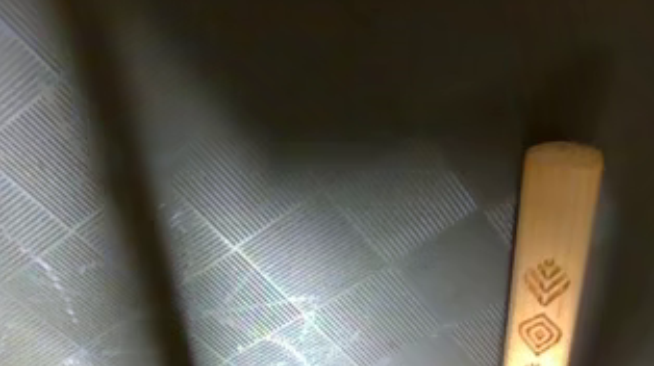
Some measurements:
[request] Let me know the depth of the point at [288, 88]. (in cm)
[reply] I'd estimate 6.7cm.
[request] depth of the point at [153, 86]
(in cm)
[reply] About 6.7cm.
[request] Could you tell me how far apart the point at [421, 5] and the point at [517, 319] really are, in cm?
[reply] The distance is about 3.9cm.
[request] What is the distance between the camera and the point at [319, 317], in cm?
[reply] The camera is 8.1cm from the point at [319, 317].
